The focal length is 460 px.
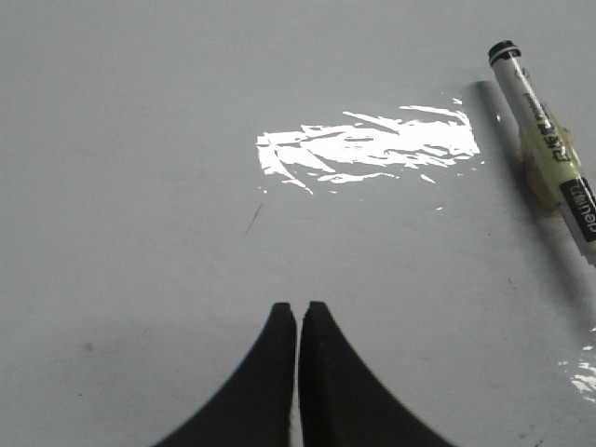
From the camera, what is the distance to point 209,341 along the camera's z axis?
0.619 feet

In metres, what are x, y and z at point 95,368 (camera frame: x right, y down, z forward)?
(-0.079, 0.064, 0.181)

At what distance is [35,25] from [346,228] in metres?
0.20

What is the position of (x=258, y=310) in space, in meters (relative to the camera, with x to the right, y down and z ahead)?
(-0.017, 0.045, 0.195)

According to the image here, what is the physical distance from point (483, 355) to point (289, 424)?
6.07 inches

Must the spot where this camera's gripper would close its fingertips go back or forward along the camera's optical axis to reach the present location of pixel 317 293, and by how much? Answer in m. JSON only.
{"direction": "forward", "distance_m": 0.085}

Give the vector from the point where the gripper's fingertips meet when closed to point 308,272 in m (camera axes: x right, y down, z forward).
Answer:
(0.005, -0.003, 0.089)

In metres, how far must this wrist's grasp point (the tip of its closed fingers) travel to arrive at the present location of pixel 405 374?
0.09

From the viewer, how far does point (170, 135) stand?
0.744ft

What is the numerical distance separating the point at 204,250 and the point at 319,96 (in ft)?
0.33

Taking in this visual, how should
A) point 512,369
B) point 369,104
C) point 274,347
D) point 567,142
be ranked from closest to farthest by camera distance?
point 274,347 → point 512,369 → point 567,142 → point 369,104

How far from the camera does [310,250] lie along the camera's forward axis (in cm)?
21.0

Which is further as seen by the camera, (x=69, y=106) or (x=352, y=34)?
(x=352, y=34)

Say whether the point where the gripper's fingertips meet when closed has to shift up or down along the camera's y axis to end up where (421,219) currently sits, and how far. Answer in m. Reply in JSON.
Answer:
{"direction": "up", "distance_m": 0.026}

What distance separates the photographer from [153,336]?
18.8cm

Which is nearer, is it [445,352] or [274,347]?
[274,347]

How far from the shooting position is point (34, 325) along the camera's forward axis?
186mm

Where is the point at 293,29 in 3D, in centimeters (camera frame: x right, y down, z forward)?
(-0.3, -9.8, 25.8)

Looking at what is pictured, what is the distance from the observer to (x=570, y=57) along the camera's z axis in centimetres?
26.5

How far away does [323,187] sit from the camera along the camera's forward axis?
223mm

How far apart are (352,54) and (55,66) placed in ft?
0.51

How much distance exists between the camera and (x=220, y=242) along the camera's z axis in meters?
0.21

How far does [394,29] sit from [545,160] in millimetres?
112

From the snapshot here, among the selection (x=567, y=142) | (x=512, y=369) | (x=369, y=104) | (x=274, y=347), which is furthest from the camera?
(x=369, y=104)

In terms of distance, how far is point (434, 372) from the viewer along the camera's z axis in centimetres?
18.9

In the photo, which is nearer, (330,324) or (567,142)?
(330,324)

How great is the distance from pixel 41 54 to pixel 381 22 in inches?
7.23
